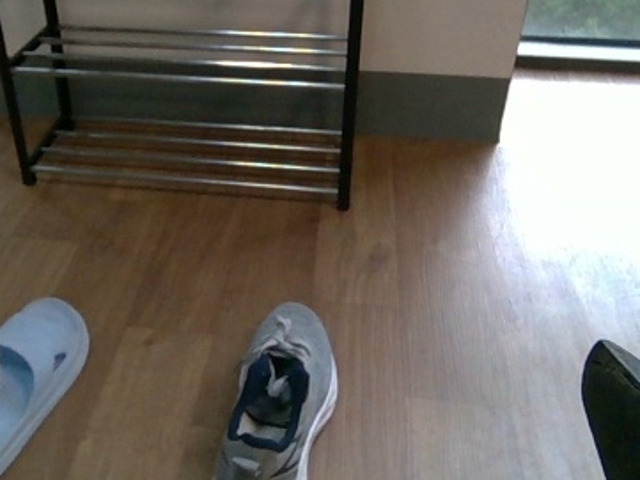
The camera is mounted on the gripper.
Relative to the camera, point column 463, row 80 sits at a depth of 1190 mm.
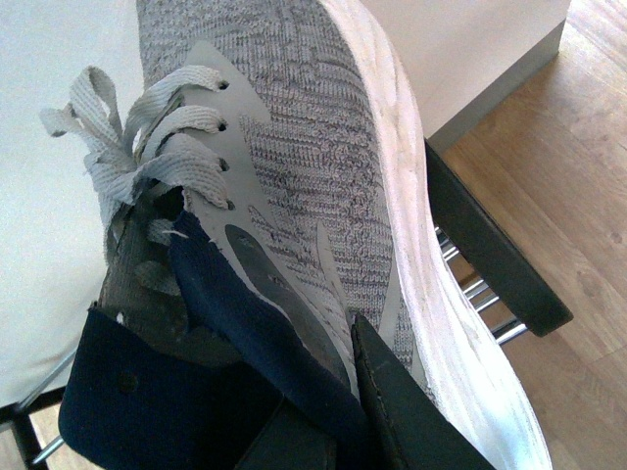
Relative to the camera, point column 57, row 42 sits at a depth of 175 mm.
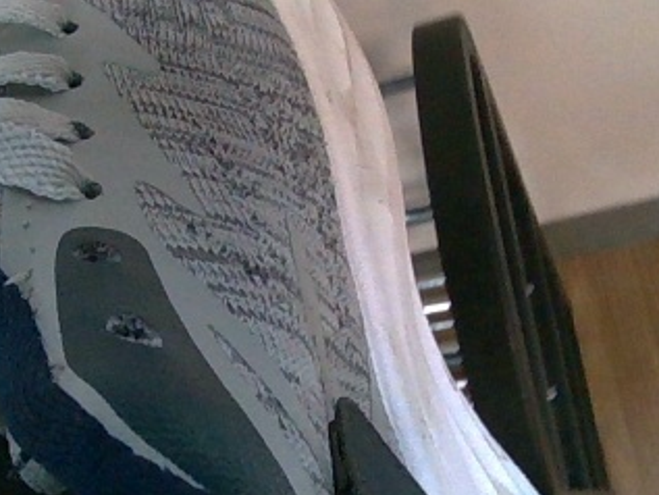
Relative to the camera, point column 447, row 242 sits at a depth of 267 mm.
